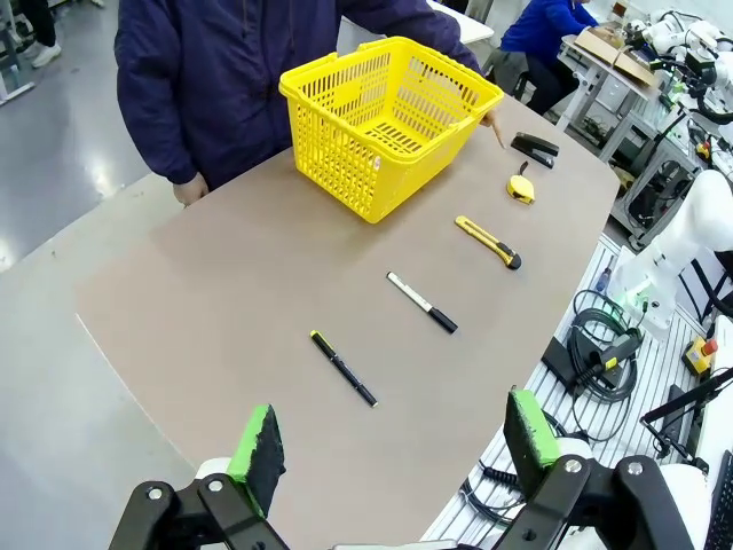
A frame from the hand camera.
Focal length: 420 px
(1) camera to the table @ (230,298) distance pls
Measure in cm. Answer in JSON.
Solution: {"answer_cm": 57.7}
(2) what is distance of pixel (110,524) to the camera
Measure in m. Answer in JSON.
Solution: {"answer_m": 1.017}
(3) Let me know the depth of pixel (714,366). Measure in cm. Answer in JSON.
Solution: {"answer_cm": 81.6}
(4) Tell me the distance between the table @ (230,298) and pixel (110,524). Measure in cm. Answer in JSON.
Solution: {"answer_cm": 110.8}
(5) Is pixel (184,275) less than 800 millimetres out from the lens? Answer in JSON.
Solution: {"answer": true}
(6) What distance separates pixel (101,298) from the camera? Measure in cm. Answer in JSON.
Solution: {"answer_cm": 53.0}
